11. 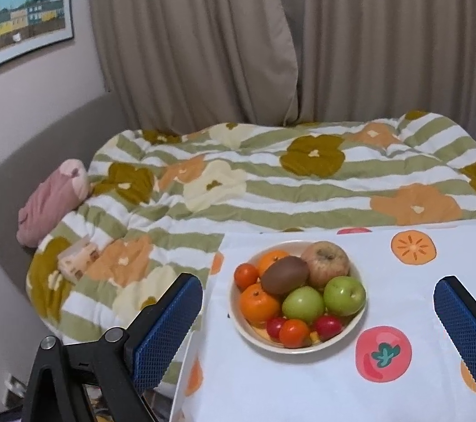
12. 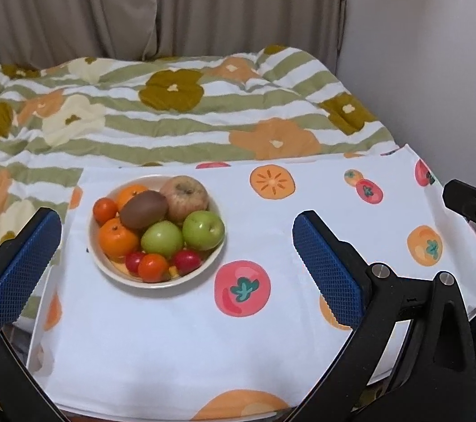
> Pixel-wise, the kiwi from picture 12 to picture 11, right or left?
right
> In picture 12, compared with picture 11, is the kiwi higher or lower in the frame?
higher
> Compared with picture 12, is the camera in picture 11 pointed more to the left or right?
left
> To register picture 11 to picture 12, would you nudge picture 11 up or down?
up
